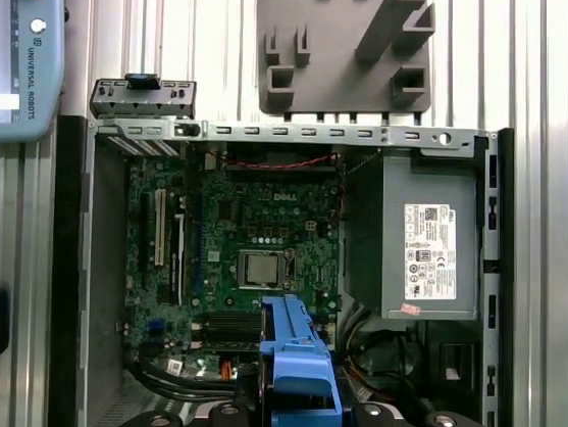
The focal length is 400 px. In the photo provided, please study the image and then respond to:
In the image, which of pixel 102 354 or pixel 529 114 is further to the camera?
pixel 529 114

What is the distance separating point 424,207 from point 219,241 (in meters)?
0.230

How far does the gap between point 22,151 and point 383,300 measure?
444 millimetres

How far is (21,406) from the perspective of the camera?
1.491ft

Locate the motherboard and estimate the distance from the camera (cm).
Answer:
(248, 247), 45.9 cm

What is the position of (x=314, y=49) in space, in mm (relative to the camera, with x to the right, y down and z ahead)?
(36, -196, 486)

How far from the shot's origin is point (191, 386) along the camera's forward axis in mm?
380

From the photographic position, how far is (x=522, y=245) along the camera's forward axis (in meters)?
0.503

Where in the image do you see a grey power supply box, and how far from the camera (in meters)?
[430, 247], 0.331 meters

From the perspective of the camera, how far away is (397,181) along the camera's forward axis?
33.3 centimetres

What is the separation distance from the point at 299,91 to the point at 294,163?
7.55 inches

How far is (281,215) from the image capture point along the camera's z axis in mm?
465

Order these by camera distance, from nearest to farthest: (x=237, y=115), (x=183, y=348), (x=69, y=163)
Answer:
1. (x=69, y=163)
2. (x=183, y=348)
3. (x=237, y=115)

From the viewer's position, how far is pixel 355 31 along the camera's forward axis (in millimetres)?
491

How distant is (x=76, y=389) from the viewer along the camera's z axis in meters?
0.298

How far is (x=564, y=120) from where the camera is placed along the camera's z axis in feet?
1.690

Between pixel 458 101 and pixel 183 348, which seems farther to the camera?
pixel 458 101

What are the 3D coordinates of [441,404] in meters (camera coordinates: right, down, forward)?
(0.169, 0.205, 0.433)

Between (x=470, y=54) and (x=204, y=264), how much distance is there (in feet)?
1.361
